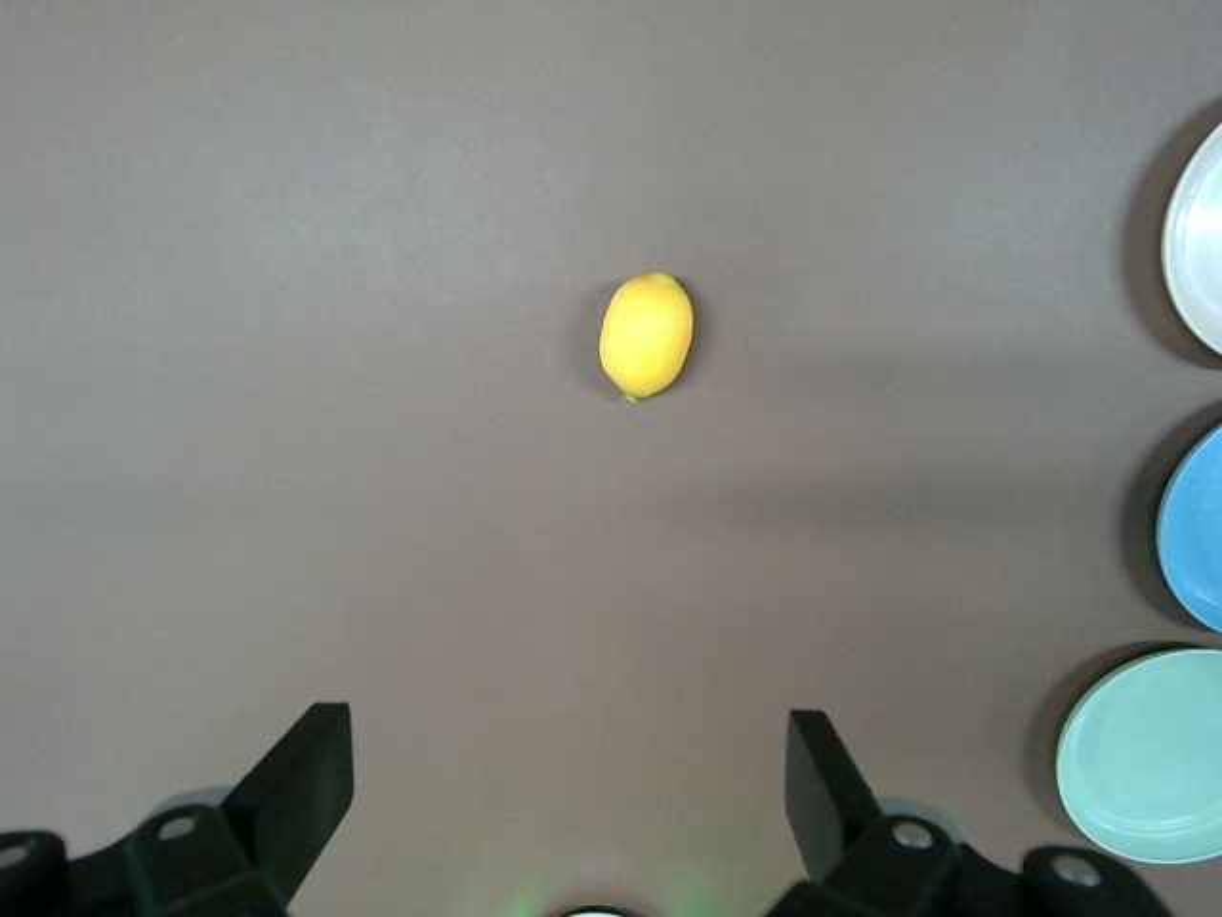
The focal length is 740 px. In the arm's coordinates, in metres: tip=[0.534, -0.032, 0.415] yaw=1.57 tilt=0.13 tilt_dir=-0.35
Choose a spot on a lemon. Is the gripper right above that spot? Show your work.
Lemon: at (646, 325)
Where the gripper would land: (627, 434)
Gap right in the picture ≈ 0.016 m
Gap up in the picture ≈ 0.084 m
Picture right, in the arm's axes = (cos(yaw), sin(yaw)) = (cos(1.57), sin(1.57)) = (0.001, 1.000)
Picture up, in the arm's axes = (-sin(yaw), cos(yaw)) = (-1.000, 0.001)
Move = gap right * picture right + gap up * picture up = 0.016 * (0.001, 1.000) + 0.084 * (-1.000, 0.001) = (-0.084, 0.016) m
New position = tip + move = (0.534, -0.032) + (-0.084, 0.016) = (0.450, -0.016) m
Length of the move = sqrt((-0.084)^2 + 0.016^2) = 0.086 m
Lined up (within 0.02 m)? 0.086 >= 0.02, so no
